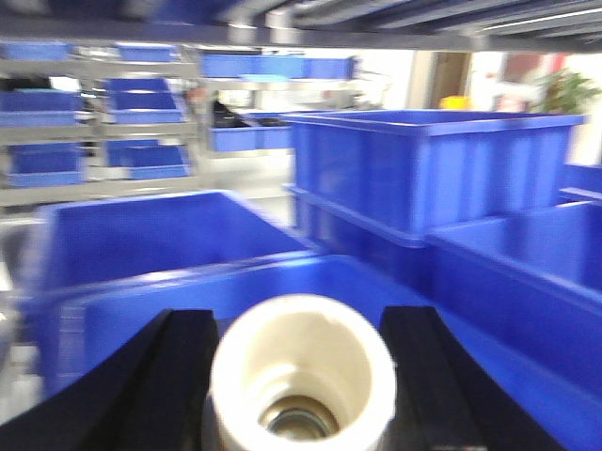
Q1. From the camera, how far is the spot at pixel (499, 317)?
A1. The spot at pixel (499, 317) has a depth from the camera of 56.3 centimeters.

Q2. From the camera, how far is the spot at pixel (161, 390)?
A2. The spot at pixel (161, 390) has a depth from the camera of 9.1 centimeters.

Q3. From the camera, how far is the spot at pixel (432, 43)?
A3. The spot at pixel (432, 43) has a depth from the camera of 107.7 centimeters.

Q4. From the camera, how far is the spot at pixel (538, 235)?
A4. The spot at pixel (538, 235) has a depth from the camera of 75.0 centimeters.

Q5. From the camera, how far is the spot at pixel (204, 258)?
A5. The spot at pixel (204, 258) has a depth from the camera of 96.0 centimeters.

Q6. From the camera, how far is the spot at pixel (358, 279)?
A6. The spot at pixel (358, 279) has a depth from the camera of 56.6 centimeters.

